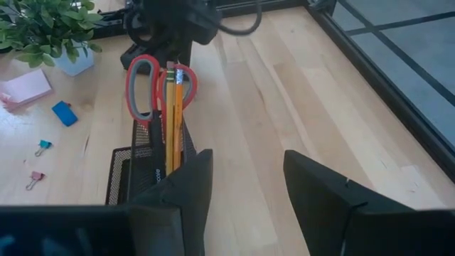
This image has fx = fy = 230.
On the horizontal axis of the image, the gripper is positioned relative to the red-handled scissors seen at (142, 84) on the right.
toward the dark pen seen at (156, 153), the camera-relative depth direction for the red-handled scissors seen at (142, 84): closer
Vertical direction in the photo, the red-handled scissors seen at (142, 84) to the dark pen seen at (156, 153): down.
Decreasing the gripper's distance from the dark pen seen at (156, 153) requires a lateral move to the left.
